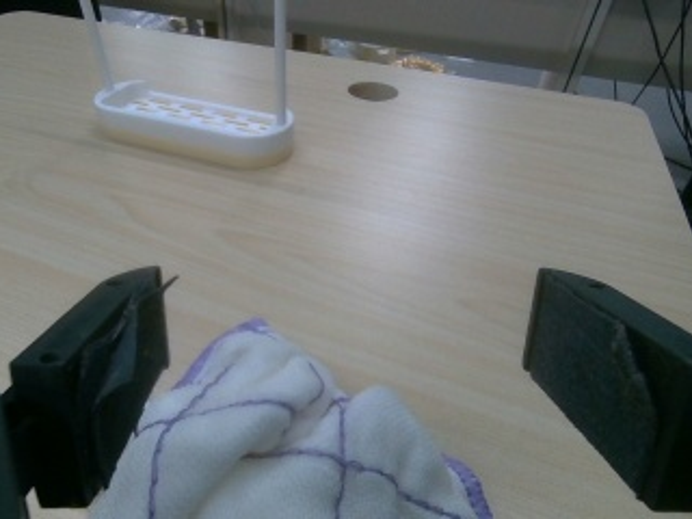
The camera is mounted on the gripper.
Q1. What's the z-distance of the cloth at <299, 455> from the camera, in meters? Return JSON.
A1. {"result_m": 0.121}

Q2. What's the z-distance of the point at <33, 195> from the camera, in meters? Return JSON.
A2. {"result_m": 0.293}

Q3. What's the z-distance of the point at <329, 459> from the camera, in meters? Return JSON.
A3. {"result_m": 0.123}

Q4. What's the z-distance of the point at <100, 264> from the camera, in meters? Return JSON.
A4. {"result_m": 0.249}

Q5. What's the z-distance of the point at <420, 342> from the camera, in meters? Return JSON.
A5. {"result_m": 0.226}

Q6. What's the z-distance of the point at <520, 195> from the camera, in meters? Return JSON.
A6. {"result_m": 0.334}

